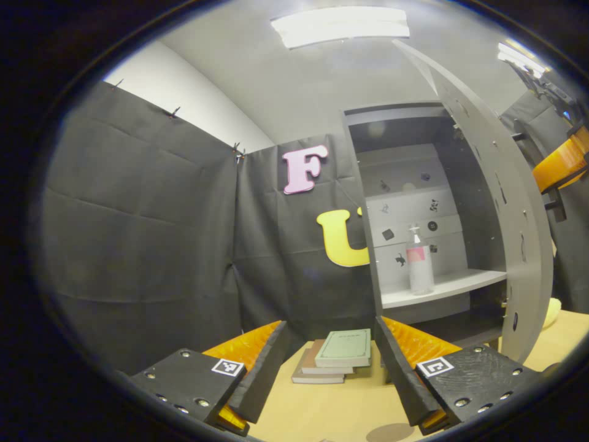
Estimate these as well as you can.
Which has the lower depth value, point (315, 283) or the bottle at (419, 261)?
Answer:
bottle at (419, 261)
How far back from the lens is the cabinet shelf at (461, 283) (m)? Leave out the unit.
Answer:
0.360
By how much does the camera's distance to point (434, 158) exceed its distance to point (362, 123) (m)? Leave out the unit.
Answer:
0.115
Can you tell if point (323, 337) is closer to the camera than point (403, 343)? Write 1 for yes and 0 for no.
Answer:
0
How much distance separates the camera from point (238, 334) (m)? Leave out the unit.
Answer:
0.982
